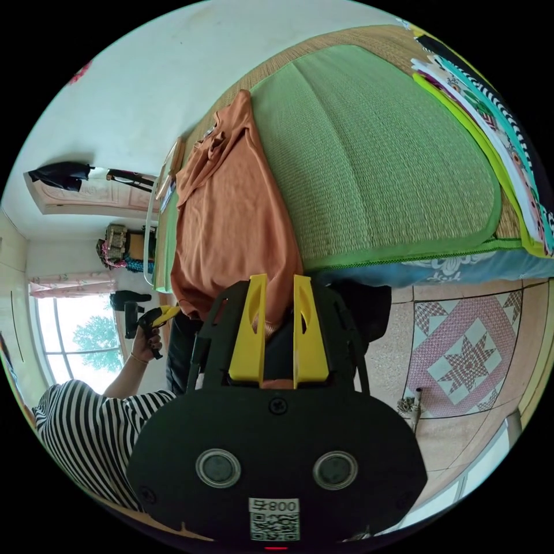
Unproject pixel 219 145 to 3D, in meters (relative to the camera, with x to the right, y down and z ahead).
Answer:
(-0.192, -0.440, 0.393)

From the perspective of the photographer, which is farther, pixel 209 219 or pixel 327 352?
pixel 209 219

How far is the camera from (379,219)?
0.181 metres

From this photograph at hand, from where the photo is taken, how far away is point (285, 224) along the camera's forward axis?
0.258 meters

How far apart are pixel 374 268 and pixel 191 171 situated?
2.364ft

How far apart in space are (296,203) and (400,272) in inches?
8.03

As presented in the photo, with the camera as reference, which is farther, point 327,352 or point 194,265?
point 194,265

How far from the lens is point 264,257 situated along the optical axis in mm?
307

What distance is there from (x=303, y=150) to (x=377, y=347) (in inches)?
34.31

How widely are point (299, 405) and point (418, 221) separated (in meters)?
0.230

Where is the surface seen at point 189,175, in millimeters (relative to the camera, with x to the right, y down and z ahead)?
(-365, -430, 518)

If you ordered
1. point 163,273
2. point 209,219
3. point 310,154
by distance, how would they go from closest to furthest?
point 310,154, point 209,219, point 163,273

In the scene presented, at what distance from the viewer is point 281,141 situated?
0.947 feet

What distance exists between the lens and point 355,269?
217 mm

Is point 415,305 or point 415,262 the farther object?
point 415,305

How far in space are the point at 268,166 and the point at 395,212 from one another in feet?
0.928

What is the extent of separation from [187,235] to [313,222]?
1.804 ft

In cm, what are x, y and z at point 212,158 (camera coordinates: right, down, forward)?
(-21.8, -40.3, 41.5)

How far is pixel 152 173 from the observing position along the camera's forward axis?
1.000 m

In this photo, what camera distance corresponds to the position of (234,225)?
1.233 ft

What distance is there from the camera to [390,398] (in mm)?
625

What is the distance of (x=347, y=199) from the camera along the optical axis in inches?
8.18

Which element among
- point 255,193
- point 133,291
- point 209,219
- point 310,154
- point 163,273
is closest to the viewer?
point 310,154
